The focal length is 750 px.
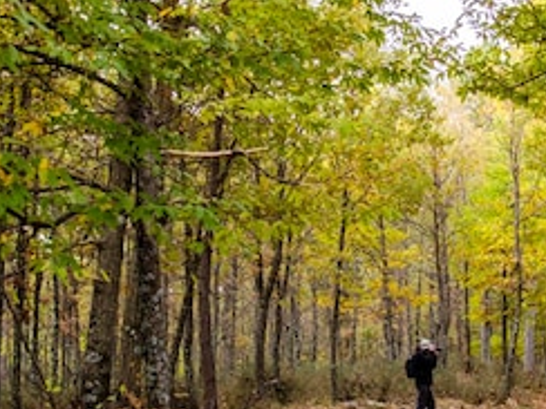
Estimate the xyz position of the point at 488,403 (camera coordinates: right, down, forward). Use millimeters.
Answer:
(6152, 5698, 20701)

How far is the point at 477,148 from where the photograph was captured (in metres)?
31.4

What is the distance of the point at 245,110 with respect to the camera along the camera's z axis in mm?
8512

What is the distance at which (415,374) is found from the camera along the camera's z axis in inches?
635

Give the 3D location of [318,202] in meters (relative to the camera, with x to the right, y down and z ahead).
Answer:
(0.84, -0.04, 13.06)

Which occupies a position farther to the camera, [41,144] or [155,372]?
[155,372]

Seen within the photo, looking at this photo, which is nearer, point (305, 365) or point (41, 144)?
point (41, 144)

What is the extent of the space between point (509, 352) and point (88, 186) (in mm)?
20793

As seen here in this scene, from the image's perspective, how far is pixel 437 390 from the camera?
73.1ft

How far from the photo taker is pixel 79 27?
19.2 feet

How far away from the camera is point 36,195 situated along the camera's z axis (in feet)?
21.5

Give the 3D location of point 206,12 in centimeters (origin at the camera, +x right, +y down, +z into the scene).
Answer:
(-57, -178, 718)

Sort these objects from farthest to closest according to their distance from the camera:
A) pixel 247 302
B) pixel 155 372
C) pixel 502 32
pixel 247 302 → pixel 155 372 → pixel 502 32

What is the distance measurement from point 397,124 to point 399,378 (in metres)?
8.46

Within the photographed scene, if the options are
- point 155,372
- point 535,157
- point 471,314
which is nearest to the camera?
point 155,372

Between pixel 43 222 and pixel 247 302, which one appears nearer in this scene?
pixel 43 222

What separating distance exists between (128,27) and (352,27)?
4061mm

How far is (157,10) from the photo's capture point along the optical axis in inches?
287

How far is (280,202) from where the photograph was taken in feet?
42.7

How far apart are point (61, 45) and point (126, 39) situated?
1.68 ft

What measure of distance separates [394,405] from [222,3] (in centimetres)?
1614

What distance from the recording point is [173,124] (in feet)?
40.9

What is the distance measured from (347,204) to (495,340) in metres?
22.3
